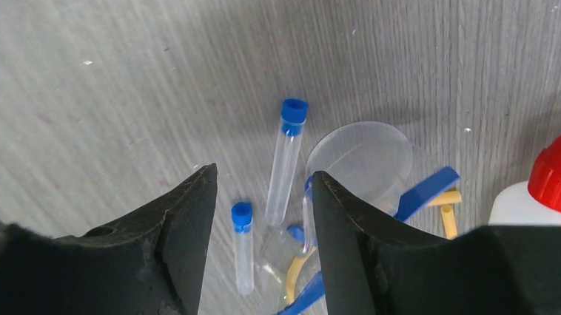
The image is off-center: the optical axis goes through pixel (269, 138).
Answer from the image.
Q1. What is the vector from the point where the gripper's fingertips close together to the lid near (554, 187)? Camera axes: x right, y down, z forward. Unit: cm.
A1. 14.8, 0.8, 1.1

